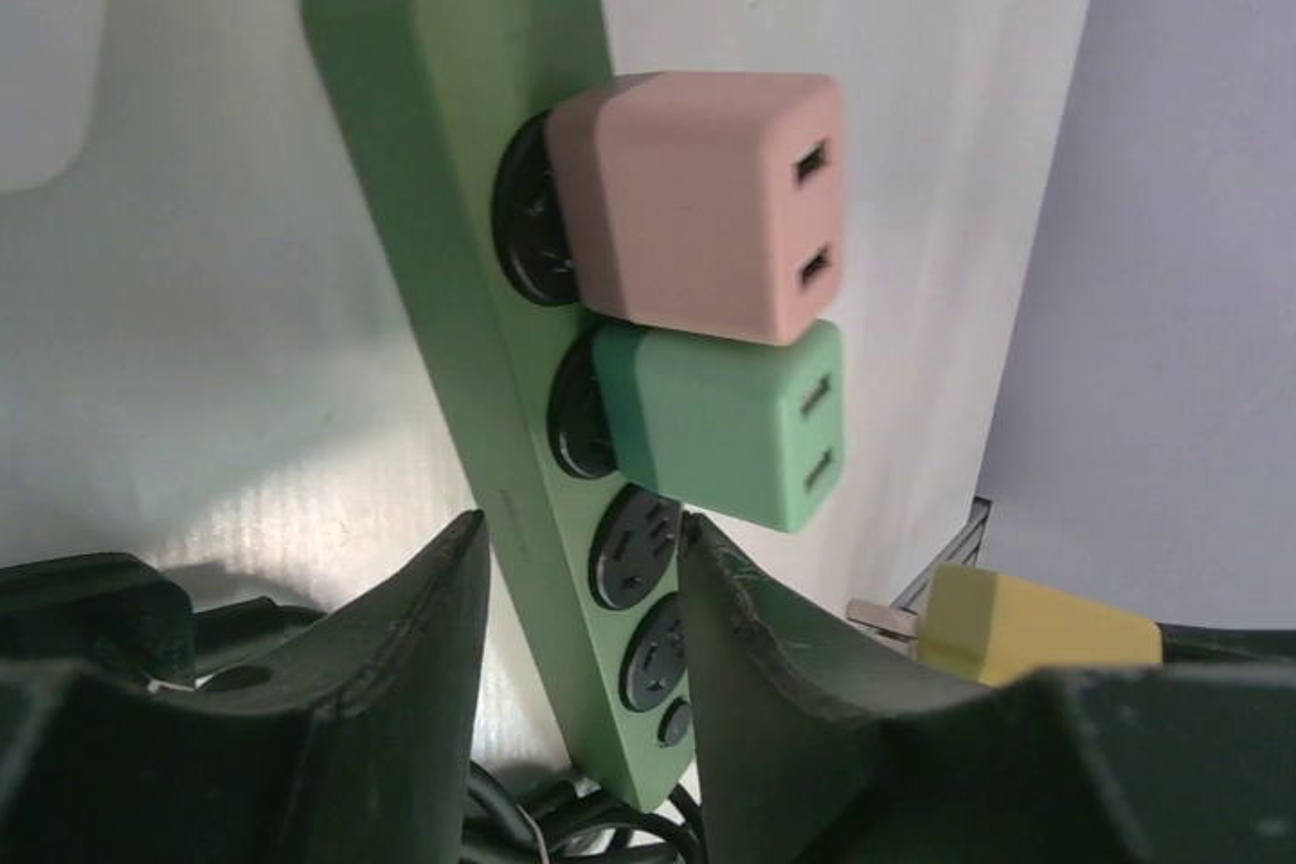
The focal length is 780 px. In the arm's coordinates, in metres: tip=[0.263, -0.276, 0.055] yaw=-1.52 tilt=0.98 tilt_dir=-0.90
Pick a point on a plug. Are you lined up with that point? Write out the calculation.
Plug: at (1030, 630)
Going straight down, the gripper lands at: (427, 466)
Gap right in the image ~ 0.060 m
Gap up in the image ~ -0.025 m
Image right, in the arm's axes = (cos(yaw), sin(yaw)) = (cos(-1.52), sin(-1.52)) = (0.051, -0.999)
Image up, in the arm's axes = (-sin(yaw), cos(yaw)) = (0.999, 0.051)
Move = gap right * image right + gap up * image up = 0.060 * (0.051, -0.999) + (-0.025) * (0.999, 0.051) = (-0.022, -0.061) m
New position = tip + move = (0.263, -0.276) + (-0.022, -0.061) = (0.241, -0.337) m
Length of the move = sqrt((-0.022)**2 + (-0.061)**2) = 0.065 m
Lined up (within 0.02 m)? 0.065 >= 0.02, so no
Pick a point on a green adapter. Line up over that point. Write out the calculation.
Green adapter: at (724, 423)
Going straight down, the gripper lands at: (427, 466)
Gap right in the image ~ 0.020 m
Gap up in the image ~ 0.020 m
Image right, in the arm's axes = (cos(yaw), sin(yaw)) = (cos(-1.52), sin(-1.52)) = (0.051, -0.999)
Image up, in the arm's axes = (-sin(yaw), cos(yaw)) = (0.999, 0.051)
Move = gap right * image right + gap up * image up = 0.020 * (0.051, -0.999) + 0.020 * (0.999, 0.051) = (0.021, -0.019) m
New position = tip + move = (0.263, -0.276) + (0.021, -0.019) = (0.284, -0.295) m
Length of the move = sqrt(0.021**2 + (-0.019)**2) = 0.028 m
Already lined up (within 0.02 m)? 0.028 >= 0.02, so no
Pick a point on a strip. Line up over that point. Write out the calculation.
Strip: at (454, 270)
Going straight down, the gripper lands at: (427, 466)
Gap right in the image ~ -0.006 m, ignoring height (the point only appears right of the landing spot because of the viewpoint)
Gap up in the image ~ 0.047 m
Image right, in the arm's axes = (cos(yaw), sin(yaw)) = (cos(-1.52), sin(-1.52)) = (0.051, -0.999)
Image up, in the arm's axes = (-sin(yaw), cos(yaw)) = (0.999, 0.051)
Move = gap right * image right + gap up * image up = -0.006 * (0.051, -0.999) + 0.047 * (0.999, 0.051) = (0.047, 0.008) m
New position = tip + move = (0.263, -0.276) + (0.047, 0.008) = (0.310, -0.268) m
Length of the move = sqrt(0.047**2 + 0.008**2) = 0.048 m
Already lined up (within 0.02 m)? 0.048 >= 0.02, so no
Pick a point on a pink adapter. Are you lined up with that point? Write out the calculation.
Pink adapter: at (706, 198)
Going straight down, the gripper lands at: (427, 466)
Gap right in the image ~ 0.008 m
Gap up in the image ~ 0.062 m
Image right, in the arm's axes = (cos(yaw), sin(yaw)) = (cos(-1.52), sin(-1.52)) = (0.051, -0.999)
Image up, in the arm's axes = (-sin(yaw), cos(yaw)) = (0.999, 0.051)
Move = gap right * image right + gap up * image up = 0.008 * (0.051, -0.999) + 0.062 * (0.999, 0.051) = (0.062, -0.005) m
New position = tip + move = (0.263, -0.276) + (0.062, -0.005) = (0.325, -0.281) m
Length of the move = sqrt(0.062**2 + (-0.005)**2) = 0.062 m
Lined up (within 0.02 m)? 0.062 >= 0.02, so no
